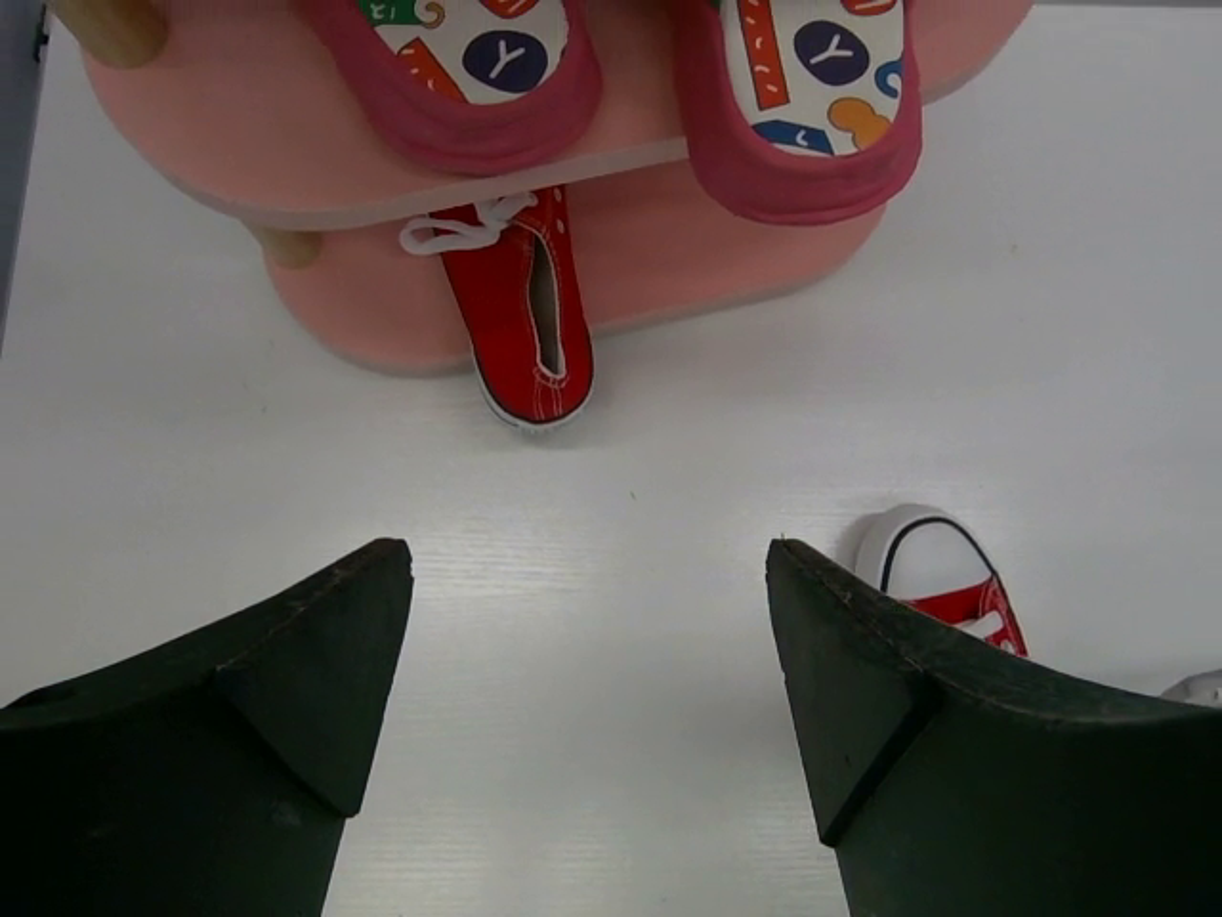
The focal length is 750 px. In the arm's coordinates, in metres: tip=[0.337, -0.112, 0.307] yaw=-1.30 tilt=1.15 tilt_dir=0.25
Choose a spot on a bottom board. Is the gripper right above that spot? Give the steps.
Bottom board: at (659, 253)
Going straight down, the gripper lands at: (583, 625)
Offset right in the image ≈ 0.044 m
Offset up in the image ≈ 0.218 m
Image right, in the arm's axes = (cos(yaw), sin(yaw)) = (cos(-1.30), sin(-1.30)) = (0.267, -0.964)
Image up, in the arm's axes = (-sin(yaw), cos(yaw)) = (0.964, 0.267)
Move = offset right × image right + offset up × image up = 0.044 × (0.267, -0.964) + 0.218 × (0.964, 0.267) = (0.222, 0.016) m
Goal = tip + move = (0.337, -0.112) + (0.222, 0.016) = (0.559, -0.096) m
Distance to move = √(0.222² + 0.016²) = 0.223 m
Lined up (within 0.02 m)? 0.223 ≥ 0.02, so no
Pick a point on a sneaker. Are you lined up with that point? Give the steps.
Sneaker: at (919, 554)
Going straight down, the gripper lands at: (583, 625)
Offset right in the image ≈ 0.184 m
Offset up in the image ≈ 0.034 m
Image right, in the arm's axes = (cos(yaw), sin(yaw)) = (cos(-1.30), sin(-1.30)) = (0.267, -0.964)
Image up, in the arm's axes = (-sin(yaw), cos(yaw)) = (0.964, 0.267)
Move = offset right × image right + offset up × image up = 0.184 × (0.267, -0.964) + 0.034 × (0.964, 0.267) = (0.082, -0.168) m
Goal = tip + move = (0.337, -0.112) + (0.082, -0.168) = (0.419, -0.280) m
Distance to move = √(0.082² + (-0.168)²) = 0.187 m
Lined up (within 0.02 m)? 0.187 ≥ 0.02, so no
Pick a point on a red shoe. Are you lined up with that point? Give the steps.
Red shoe: at (506, 249)
Going straight down, the gripper lands at: (583, 625)
Offset right in the image ≈ -0.043 m
Offset up in the image ≈ 0.193 m
Image right, in the arm's axes = (cos(yaw), sin(yaw)) = (cos(-1.30), sin(-1.30)) = (0.267, -0.964)
Image up, in the arm's axes = (-sin(yaw), cos(yaw)) = (0.964, 0.267)
Move = offset right × image right + offset up × image up = -0.043 × (0.267, -0.964) + 0.193 × (0.964, 0.267) = (0.175, 0.093) m
Goal = tip + move = (0.337, -0.112) + (0.175, 0.093) = (0.512, -0.019) m
Distance to move = √(0.175² + 0.093²) = 0.198 m
Lined up (within 0.02 m)? 0.198 ≥ 0.02, so no
